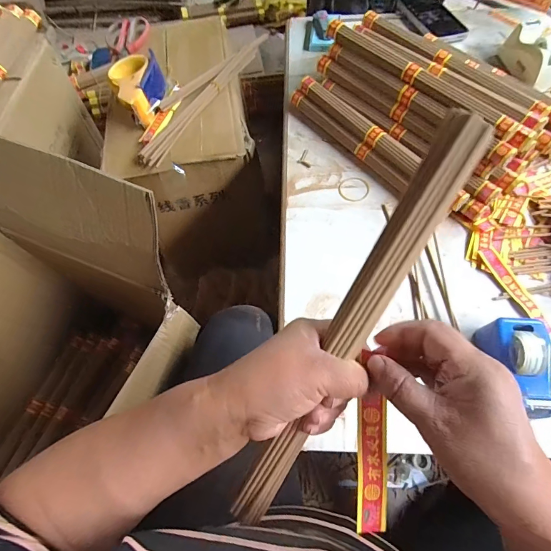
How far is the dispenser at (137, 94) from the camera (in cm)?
65.7
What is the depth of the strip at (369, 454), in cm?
24.4
